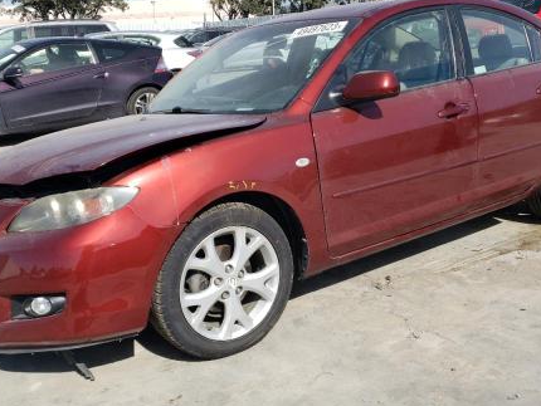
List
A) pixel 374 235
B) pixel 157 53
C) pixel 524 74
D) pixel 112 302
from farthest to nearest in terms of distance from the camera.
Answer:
pixel 157 53, pixel 524 74, pixel 374 235, pixel 112 302

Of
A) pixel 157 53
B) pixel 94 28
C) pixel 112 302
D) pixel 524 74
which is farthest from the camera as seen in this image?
pixel 94 28

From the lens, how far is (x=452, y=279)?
13.7 ft

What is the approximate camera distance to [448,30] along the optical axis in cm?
434

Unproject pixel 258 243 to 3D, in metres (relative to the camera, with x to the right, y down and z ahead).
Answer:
(-0.06, 0.19, 3.42)

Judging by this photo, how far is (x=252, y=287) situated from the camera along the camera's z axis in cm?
342

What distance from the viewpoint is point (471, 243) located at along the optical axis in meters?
4.80

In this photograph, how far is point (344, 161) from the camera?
3.67 m

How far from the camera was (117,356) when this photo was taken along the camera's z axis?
3.47 meters

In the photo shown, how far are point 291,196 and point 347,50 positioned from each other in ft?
3.02

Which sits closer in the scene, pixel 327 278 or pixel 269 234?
pixel 269 234

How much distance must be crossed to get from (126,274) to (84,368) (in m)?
0.55

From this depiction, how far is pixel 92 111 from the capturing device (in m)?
10.4

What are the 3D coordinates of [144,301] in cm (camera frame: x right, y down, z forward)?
(-54, 42, 310)

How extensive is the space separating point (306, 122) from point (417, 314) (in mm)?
1128

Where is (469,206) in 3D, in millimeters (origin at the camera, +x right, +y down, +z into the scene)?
(1193, 22, 4369)

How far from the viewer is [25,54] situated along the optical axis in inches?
400

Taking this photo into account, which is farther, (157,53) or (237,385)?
(157,53)

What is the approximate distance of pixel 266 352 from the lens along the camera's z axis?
342cm

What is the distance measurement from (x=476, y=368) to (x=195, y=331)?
123 centimetres

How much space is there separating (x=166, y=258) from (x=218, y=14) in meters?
77.6

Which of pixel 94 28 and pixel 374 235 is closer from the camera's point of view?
pixel 374 235

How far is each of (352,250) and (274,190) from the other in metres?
0.65
